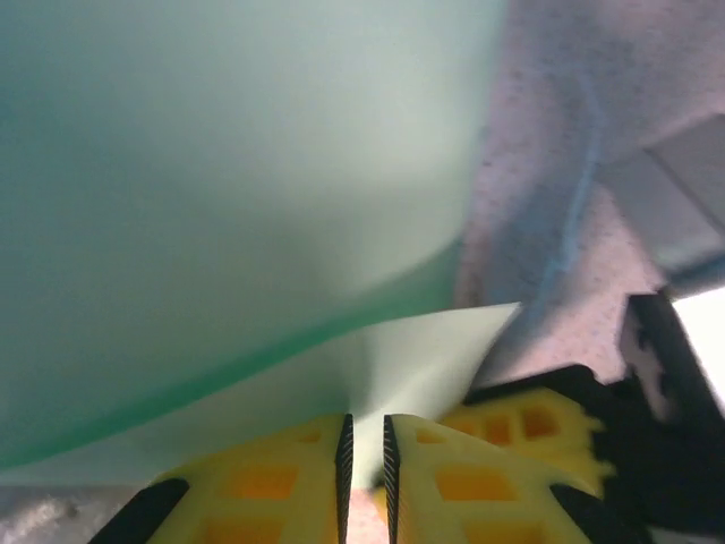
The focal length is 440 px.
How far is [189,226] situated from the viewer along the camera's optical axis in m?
0.061

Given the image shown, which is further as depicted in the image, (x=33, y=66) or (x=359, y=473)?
(x=359, y=473)

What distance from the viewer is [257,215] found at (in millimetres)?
66

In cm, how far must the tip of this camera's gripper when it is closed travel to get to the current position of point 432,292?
3.8

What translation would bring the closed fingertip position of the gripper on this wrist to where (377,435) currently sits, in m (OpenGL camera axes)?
(0.003, -0.006, -0.016)

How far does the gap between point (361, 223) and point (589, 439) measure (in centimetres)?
7.9

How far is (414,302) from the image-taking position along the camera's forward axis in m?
0.106

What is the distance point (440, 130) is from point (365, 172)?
0.021 m

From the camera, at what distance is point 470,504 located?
57 mm

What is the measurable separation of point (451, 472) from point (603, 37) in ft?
0.385

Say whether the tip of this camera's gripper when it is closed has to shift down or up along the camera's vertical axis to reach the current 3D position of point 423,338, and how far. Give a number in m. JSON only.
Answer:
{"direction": "up", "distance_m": 0.019}

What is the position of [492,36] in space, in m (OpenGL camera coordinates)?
(0.026, 0.048, -0.089)

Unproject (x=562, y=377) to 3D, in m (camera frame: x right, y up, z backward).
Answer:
(0.056, -0.030, -0.123)

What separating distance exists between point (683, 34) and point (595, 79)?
0.059 meters

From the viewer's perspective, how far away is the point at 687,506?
8.8cm

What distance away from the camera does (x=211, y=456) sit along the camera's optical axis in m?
0.069

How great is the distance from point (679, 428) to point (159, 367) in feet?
0.371

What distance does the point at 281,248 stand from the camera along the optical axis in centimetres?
7.0

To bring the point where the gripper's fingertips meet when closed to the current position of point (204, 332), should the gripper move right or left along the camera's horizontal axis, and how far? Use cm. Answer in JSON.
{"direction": "left", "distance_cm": 2.5}

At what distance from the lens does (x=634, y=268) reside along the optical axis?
22.8cm

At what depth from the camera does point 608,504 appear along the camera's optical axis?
9.4 centimetres

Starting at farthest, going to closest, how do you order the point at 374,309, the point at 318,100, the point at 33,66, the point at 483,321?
the point at 483,321 → the point at 374,309 → the point at 318,100 → the point at 33,66

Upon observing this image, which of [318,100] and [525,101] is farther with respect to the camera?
[525,101]

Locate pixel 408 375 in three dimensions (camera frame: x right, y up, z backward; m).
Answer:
(0.011, -0.025, -0.105)

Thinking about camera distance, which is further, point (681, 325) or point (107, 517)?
point (681, 325)

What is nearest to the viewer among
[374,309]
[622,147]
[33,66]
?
[33,66]
